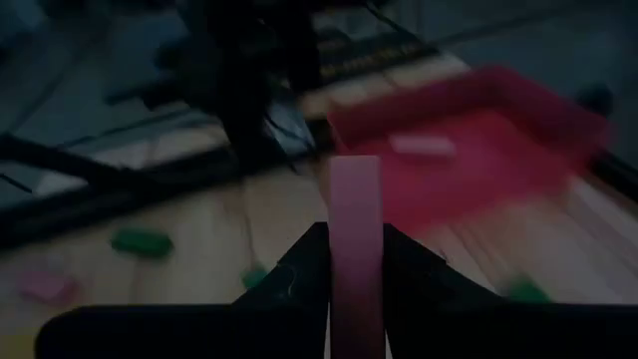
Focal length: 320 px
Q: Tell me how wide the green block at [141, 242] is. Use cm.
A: ~3.0 cm.
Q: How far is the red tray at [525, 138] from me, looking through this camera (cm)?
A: ~40.5 cm.
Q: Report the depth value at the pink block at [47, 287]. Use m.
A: ~0.345 m.
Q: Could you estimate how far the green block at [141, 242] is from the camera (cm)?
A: ~36.9 cm.
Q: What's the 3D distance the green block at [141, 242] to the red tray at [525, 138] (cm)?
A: ~48.3 cm.
